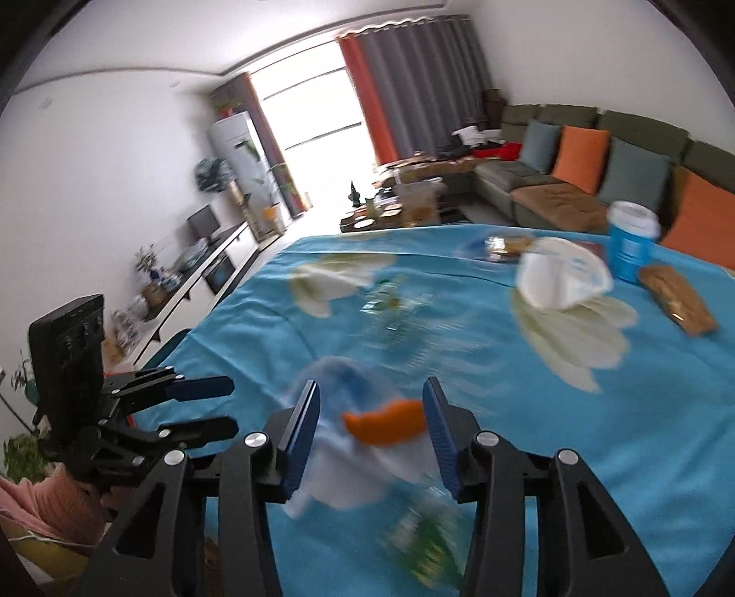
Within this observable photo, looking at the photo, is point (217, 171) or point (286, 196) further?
point (286, 196)

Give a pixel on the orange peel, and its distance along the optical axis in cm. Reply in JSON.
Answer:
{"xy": [386, 425], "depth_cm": 17.2}

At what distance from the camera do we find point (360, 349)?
0.260 metres

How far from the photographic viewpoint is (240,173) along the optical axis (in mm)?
2790

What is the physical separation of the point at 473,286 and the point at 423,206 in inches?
36.03

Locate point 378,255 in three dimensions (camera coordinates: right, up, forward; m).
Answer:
(0.011, 0.088, 0.389)

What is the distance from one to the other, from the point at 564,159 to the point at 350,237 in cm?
171.3

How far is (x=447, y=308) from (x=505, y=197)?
1677 millimetres

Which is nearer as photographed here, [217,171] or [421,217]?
[421,217]

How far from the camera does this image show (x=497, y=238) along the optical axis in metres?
0.325

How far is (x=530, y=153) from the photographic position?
62.58 inches

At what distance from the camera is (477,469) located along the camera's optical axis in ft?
0.222

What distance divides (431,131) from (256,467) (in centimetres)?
385.1

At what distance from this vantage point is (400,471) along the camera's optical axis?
0.528ft

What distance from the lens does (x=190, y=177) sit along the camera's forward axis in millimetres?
2278

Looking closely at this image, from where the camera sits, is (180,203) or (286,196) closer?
(180,203)

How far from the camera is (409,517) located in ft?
0.444

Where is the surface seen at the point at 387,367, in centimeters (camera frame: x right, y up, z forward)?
(1.4, -4.1, 23.5)
